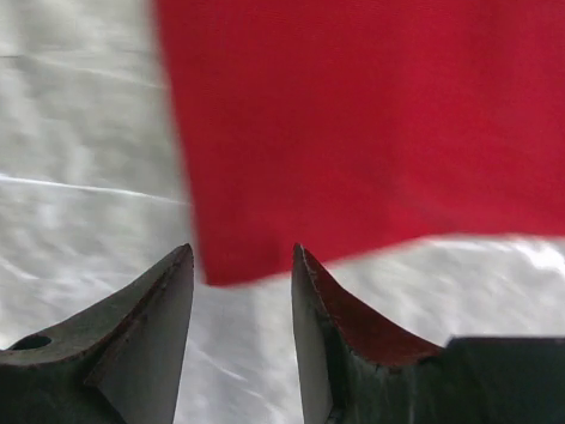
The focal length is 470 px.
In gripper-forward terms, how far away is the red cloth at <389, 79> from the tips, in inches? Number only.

2.1

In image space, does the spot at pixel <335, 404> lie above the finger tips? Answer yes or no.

No

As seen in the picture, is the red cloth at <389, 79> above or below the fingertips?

Above

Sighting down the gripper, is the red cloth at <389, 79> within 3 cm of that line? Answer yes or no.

No

